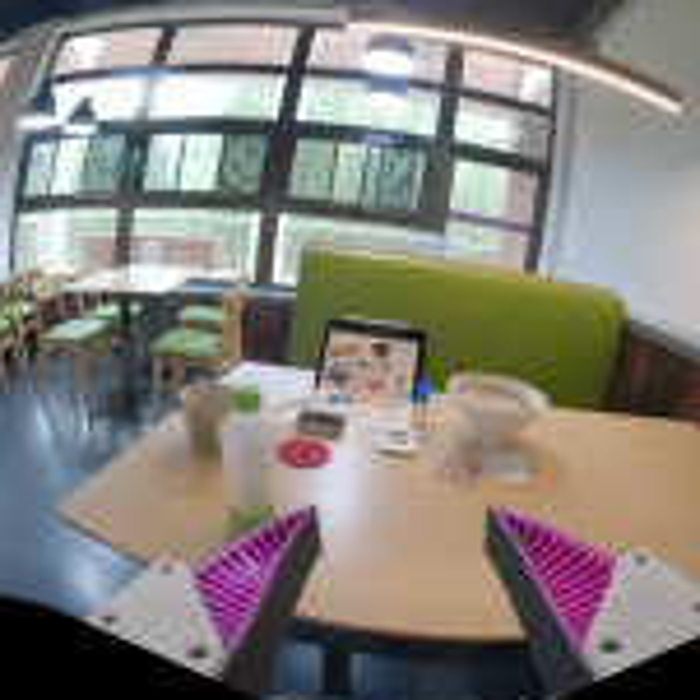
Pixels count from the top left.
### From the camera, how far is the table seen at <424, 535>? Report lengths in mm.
477

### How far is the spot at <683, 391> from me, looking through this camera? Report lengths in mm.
930

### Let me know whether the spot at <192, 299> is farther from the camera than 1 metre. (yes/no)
yes

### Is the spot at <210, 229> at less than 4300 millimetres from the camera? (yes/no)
yes

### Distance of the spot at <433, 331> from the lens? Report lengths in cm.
149.0

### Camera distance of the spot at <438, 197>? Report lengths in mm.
3130

